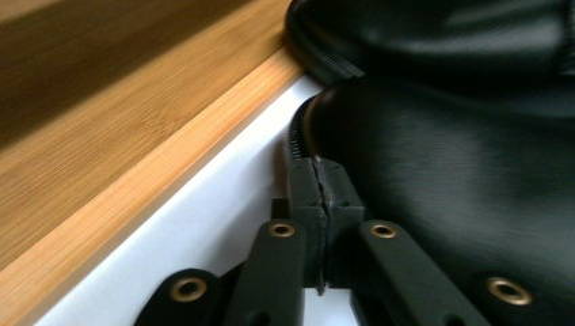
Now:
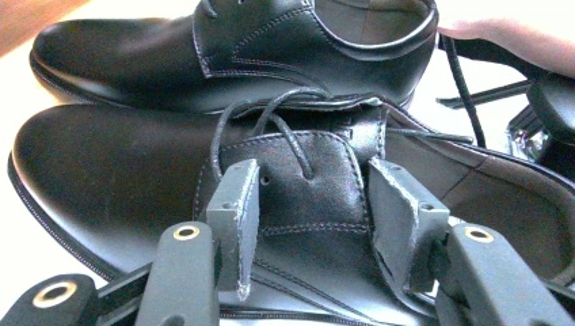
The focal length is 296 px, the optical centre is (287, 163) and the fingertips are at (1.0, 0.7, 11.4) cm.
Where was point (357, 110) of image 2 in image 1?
out of view
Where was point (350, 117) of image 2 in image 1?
out of view
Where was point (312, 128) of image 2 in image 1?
out of view
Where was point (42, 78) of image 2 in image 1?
[297, 36]
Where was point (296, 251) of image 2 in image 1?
out of view
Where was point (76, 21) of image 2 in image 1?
out of view
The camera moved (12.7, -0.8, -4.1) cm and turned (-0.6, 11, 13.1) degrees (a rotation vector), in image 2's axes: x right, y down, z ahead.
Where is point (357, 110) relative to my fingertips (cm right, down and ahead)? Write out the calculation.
Same point in image 1: out of view, so can't triangulate
Estimated depth ≈ 11.1 cm
Right of the camera = (x - centre x) · depth / focal length = (357 - 287) · 11.1 / 296 = 2.6 cm
Down from the camera = (y - centre y) · depth / focal length = (110 - 163) · 11.1 / 296 = -2.0 cm
Offset = (right, down, depth) - fingertips = (2.6, -2.0, 11.1) - (1.0, 0.7, 11.4) = (1.6, -2.7, -0.3) cm
Between the fingers? no
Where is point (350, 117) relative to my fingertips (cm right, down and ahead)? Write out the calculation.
Same point in image 1: out of view, so can't triangulate
Estimated depth ≈ 11.0 cm
Right of the camera = (x - centre x) · depth / focal length = (350 - 287) · 11.0 / 296 = 2.3 cm
Down from the camera = (y - centre y) · depth / focal length = (117 - 163) · 11.0 / 296 = -1.7 cm
Offset = (right, down, depth) - fingertips = (2.3, -1.7, 11.0) - (1.0, 0.7, 11.4) = (1.3, -2.4, -0.4) cm
Between the fingers? no
